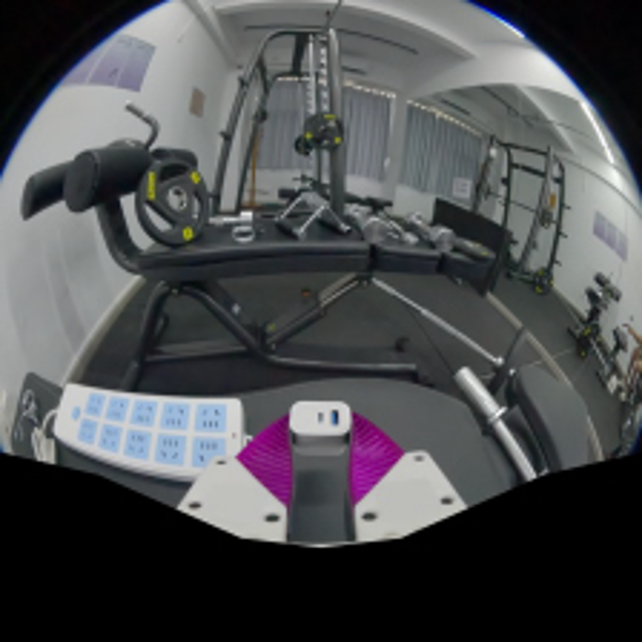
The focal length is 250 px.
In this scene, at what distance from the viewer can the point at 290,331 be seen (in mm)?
847

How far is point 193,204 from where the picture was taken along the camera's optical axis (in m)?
0.58

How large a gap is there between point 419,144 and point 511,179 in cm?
198.1

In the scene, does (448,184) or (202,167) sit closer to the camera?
(202,167)

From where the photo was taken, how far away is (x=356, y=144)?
345.7cm

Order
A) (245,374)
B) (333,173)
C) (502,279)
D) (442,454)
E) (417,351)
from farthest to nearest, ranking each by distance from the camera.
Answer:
1. (502,279)
2. (333,173)
3. (417,351)
4. (245,374)
5. (442,454)

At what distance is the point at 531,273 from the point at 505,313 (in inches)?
72.92

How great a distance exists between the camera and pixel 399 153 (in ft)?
11.43

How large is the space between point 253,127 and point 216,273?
2.98 meters

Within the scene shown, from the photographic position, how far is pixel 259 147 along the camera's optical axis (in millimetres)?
3267

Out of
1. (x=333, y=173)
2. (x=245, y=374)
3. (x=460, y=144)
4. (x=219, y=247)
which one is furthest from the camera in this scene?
(x=460, y=144)

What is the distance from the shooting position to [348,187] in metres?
3.93

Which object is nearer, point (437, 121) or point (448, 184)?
point (437, 121)

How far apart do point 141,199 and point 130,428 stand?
51.2 cm

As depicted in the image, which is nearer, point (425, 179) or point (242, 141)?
point (242, 141)

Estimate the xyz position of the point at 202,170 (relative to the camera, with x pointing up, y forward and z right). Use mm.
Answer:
(1842, 2418, -1467)

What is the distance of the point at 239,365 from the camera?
1.00 metres

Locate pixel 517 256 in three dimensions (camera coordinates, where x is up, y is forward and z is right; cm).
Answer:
(121.3, 354.7, 374.1)

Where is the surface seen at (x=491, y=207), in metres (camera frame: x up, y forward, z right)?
(2.319, 3.873, 3.518)

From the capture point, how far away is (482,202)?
149.66 inches

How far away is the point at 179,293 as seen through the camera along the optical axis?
0.69 metres

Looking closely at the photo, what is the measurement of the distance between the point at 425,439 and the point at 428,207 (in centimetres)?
505.6

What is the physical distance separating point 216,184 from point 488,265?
195.9 cm
